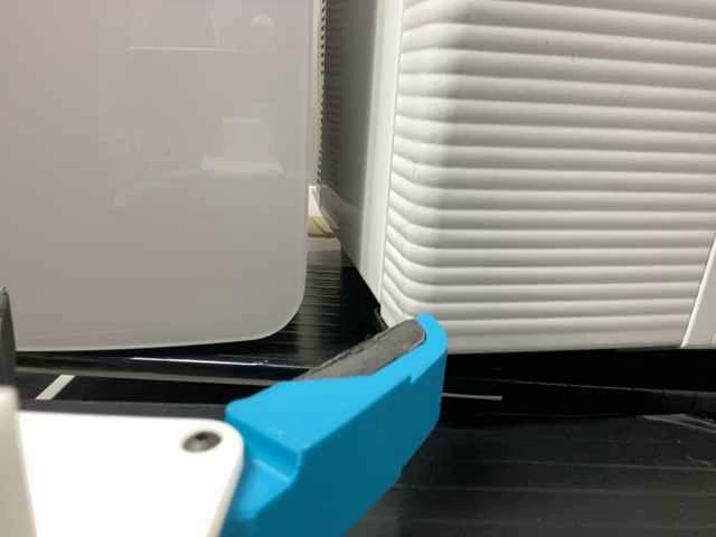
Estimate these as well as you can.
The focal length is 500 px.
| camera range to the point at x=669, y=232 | 16 centimeters |
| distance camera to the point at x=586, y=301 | 17 centimeters |
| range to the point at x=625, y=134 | 15 centimeters |
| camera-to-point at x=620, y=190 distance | 16 centimeters |
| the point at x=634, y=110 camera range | 15 centimeters |
